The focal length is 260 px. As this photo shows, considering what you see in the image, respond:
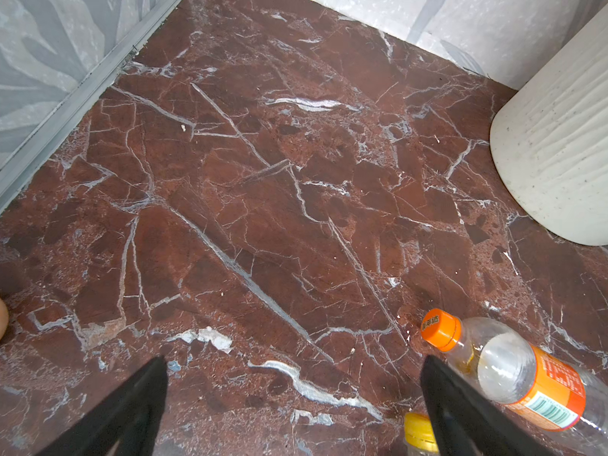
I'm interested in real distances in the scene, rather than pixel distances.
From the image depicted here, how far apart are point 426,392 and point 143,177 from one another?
0.286 metres

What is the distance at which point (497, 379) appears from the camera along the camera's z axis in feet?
0.701

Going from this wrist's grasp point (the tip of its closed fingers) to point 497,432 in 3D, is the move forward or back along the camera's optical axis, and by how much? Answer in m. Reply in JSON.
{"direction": "back", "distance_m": 0.031}

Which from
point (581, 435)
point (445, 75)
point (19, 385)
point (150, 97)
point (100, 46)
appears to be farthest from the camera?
point (445, 75)

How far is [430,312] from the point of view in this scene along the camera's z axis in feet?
0.803

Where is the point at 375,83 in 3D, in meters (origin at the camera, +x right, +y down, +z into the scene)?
(0.101, -0.192, 0.367)

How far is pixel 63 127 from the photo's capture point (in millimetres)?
260

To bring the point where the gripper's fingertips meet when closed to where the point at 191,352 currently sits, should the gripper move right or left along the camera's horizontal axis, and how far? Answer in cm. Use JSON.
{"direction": "left", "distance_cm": 9.2}

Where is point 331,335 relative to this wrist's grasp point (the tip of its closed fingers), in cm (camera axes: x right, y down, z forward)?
(3.0, 4.5, 15.0)

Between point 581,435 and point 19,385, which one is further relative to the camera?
point 581,435

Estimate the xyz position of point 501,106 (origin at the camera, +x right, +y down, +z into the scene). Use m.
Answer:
(0.301, -0.174, 0.404)

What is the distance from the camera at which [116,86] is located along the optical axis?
0.286m

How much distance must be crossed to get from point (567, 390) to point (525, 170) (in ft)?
0.732

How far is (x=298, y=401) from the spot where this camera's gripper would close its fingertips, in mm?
155

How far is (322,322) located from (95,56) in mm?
442

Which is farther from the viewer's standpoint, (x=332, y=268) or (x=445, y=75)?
(x=445, y=75)

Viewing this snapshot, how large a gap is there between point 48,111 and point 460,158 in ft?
1.743

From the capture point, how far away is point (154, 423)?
0.085 metres

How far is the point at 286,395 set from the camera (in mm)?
221

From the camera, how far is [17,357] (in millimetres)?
191

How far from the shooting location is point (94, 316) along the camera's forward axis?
210 mm

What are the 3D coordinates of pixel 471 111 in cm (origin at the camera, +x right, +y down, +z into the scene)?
(24.4, -16.0, 38.6)

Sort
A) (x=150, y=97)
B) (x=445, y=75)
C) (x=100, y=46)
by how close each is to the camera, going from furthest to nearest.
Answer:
1. (x=445, y=75)
2. (x=100, y=46)
3. (x=150, y=97)

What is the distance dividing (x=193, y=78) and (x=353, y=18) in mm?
270

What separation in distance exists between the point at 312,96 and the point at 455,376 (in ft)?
1.079

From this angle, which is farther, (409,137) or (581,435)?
(409,137)

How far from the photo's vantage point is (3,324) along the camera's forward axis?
0.187 meters
